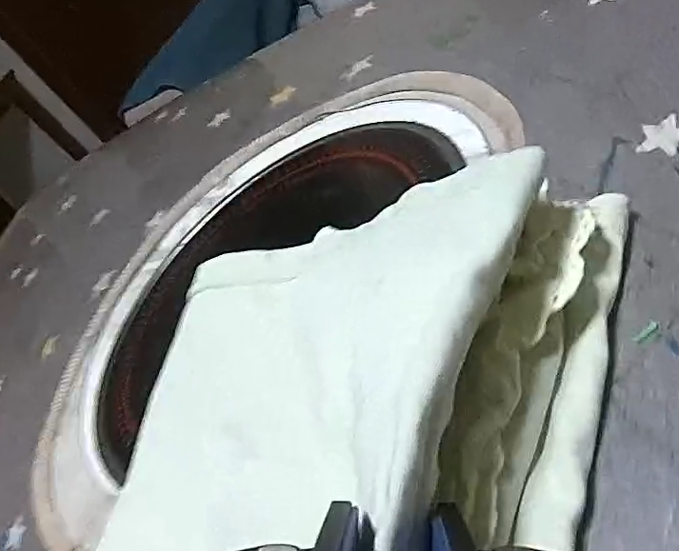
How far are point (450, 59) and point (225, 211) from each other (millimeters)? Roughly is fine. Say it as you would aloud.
One hundred sixty-seven millimetres.
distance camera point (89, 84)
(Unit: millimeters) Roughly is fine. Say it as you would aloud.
Two thousand seven hundred twelve millimetres.
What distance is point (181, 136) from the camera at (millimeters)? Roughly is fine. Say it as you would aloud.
Six hundred six millimetres.
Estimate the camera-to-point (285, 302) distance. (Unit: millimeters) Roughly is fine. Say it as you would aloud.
Two hundred thirty-seven millimetres.
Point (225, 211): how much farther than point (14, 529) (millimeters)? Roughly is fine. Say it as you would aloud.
One hundred two millimetres.
